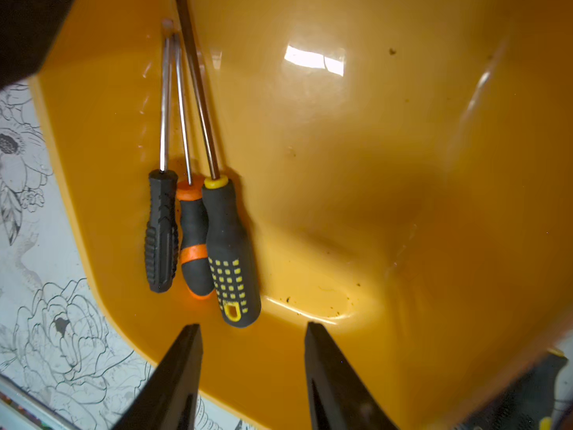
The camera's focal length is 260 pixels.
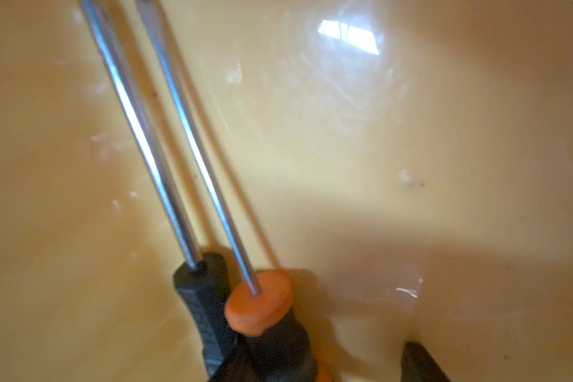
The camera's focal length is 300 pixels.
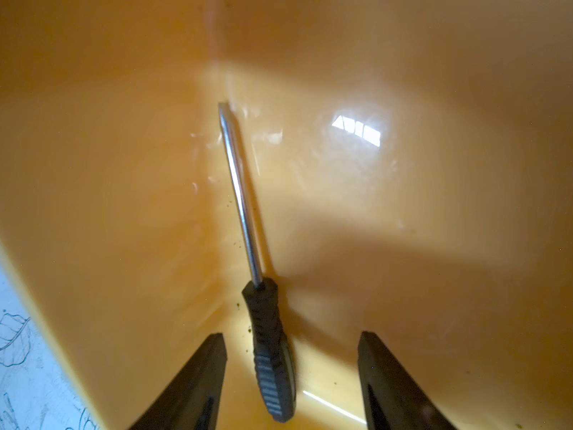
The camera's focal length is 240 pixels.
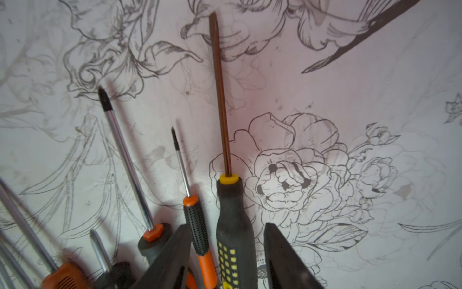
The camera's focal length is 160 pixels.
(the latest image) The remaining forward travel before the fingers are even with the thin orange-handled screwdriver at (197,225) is 0.8 inches.
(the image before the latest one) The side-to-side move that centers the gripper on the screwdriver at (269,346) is 0.4 inches left.
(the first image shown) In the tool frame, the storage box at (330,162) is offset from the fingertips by 1.5 inches right, 1.6 inches up and 2.4 inches forward.
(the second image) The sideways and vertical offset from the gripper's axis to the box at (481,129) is 1.3 inches right and 2.8 inches up.
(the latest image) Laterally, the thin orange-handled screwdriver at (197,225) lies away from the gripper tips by 0.9 inches left.
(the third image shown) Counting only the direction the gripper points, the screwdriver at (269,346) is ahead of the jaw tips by 0.4 inches.
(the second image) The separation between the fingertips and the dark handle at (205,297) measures 1.7 inches.
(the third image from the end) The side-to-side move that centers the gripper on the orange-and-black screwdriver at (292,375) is 0.4 inches left.
